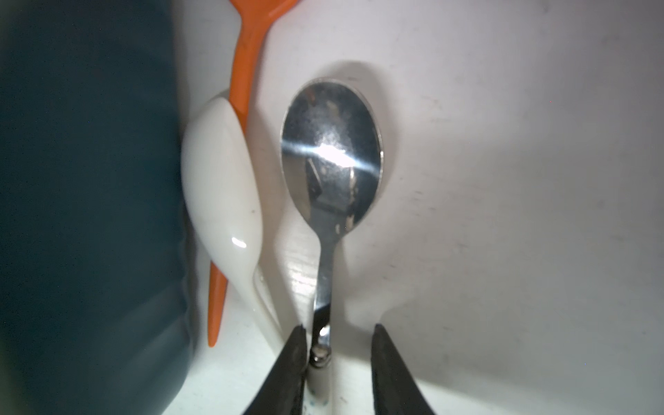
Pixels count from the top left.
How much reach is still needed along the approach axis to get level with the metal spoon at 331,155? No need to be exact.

10 mm

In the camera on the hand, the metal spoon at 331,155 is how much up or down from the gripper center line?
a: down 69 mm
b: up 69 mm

b: up 69 mm

